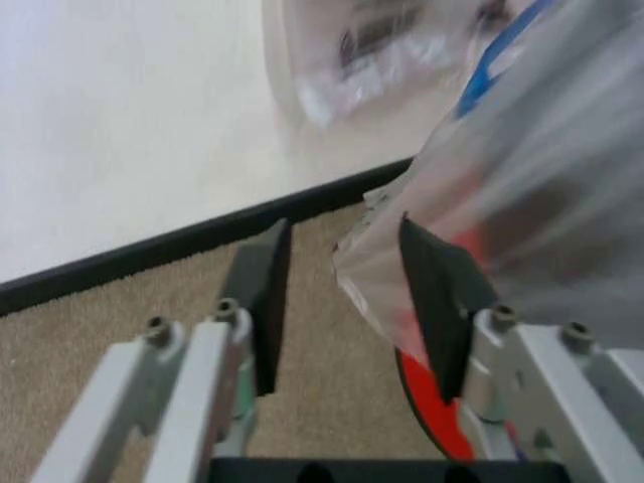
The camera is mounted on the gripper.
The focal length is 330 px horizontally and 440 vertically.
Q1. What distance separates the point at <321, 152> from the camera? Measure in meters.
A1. ~0.489 m.

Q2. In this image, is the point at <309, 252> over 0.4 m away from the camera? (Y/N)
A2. Y.

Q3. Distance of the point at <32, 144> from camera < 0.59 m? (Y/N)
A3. Y.

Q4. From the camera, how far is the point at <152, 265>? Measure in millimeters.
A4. ~524 mm.

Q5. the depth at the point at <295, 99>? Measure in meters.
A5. ~0.344 m.

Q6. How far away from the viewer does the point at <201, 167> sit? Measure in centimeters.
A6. ~44.1 cm.

